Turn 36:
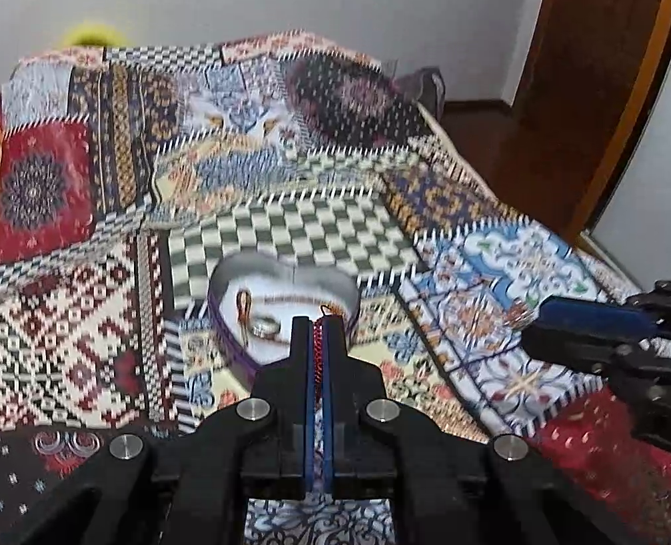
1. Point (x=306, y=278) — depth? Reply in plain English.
0.290 meters, roughly.
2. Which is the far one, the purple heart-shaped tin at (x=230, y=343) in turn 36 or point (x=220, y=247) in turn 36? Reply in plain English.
Point (x=220, y=247) in turn 36 is more distant.
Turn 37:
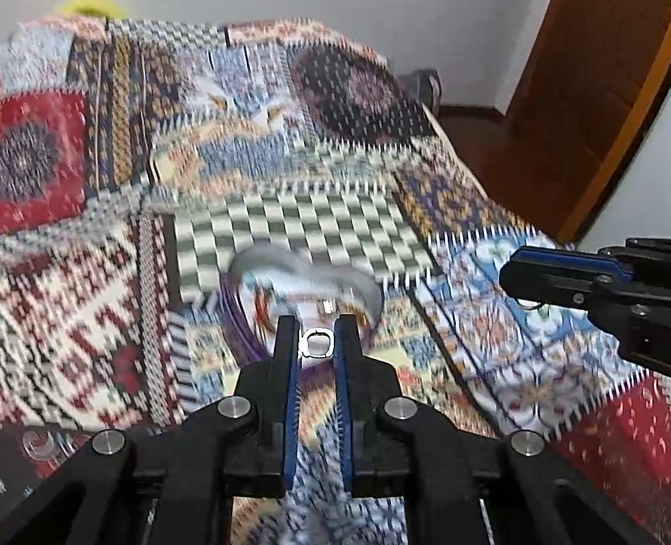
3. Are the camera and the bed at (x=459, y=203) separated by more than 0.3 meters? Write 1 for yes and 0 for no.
1
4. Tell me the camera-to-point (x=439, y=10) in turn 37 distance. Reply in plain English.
Around 1.482 meters.
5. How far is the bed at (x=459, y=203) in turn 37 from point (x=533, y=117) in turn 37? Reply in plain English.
Just about 1.851 meters.
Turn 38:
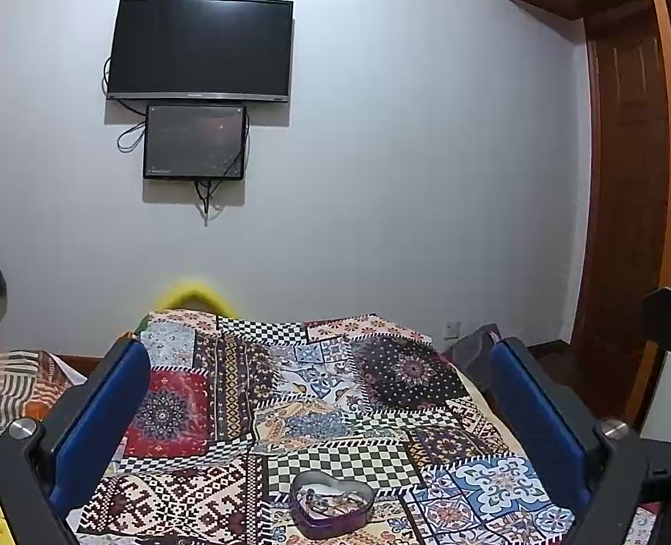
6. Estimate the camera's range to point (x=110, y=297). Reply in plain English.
I'd estimate 1.523 meters.
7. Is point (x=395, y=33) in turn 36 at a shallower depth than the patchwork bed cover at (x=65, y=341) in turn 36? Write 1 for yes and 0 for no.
0
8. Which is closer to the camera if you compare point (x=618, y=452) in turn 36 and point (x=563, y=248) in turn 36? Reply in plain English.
Point (x=618, y=452) in turn 36 is the nearer one.
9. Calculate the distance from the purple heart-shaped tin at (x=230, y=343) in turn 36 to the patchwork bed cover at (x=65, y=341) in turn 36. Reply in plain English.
Somewhere around 0.126 meters.
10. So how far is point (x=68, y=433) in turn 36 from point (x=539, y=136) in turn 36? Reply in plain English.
Roughly 2.234 meters.
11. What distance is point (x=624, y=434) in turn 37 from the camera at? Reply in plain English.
It's 0.231 meters away.
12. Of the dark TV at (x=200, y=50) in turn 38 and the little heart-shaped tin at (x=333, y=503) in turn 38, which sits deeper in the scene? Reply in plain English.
The dark TV is the more distant one.
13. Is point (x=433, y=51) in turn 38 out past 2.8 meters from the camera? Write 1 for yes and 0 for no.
0
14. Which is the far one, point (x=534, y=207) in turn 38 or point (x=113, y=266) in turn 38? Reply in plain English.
Point (x=534, y=207) in turn 38, I'd say.
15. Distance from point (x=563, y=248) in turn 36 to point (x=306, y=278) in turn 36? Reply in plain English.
Close to 0.277 meters.
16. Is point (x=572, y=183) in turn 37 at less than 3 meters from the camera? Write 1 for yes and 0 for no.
1
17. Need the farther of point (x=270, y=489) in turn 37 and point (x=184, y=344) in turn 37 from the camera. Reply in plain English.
It's point (x=184, y=344) in turn 37.
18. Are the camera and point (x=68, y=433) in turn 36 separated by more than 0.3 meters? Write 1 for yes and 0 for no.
0
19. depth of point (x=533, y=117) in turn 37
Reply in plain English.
Looks like 1.864 meters.
